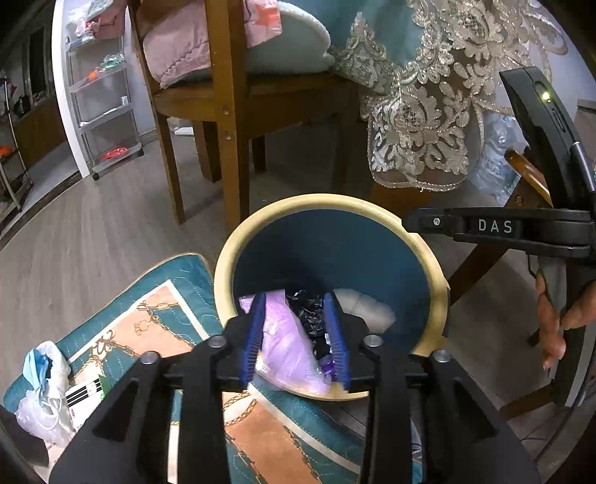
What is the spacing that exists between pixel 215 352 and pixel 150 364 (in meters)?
0.03

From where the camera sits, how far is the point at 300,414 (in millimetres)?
160

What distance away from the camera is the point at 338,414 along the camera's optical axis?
0.33 meters

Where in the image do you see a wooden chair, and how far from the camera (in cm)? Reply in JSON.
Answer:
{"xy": [227, 123], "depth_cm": 27.7}

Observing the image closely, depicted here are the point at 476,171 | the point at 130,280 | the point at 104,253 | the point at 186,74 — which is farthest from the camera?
the point at 476,171

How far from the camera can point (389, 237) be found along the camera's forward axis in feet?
1.00

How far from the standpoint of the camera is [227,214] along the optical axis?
41.3 centimetres

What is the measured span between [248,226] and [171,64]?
12.61 inches

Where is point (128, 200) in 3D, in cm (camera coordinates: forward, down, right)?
(73.9, -17.5, -67.9)

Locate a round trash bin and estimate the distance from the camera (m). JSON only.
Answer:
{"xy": [432, 261], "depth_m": 0.248}

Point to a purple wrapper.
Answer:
(291,346)

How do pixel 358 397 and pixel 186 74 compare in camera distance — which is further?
pixel 186 74

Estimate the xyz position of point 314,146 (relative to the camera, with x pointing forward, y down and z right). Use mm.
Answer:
(1057, -478, 95)

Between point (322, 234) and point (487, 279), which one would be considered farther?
point (487, 279)

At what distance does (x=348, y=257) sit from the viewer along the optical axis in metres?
0.38

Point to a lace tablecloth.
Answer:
(417,123)

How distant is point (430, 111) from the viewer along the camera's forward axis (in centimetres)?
20.4

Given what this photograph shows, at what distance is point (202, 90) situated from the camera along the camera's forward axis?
27.4cm

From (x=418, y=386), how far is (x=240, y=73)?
0.33 metres

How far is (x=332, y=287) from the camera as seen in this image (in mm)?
441

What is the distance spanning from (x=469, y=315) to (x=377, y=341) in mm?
609
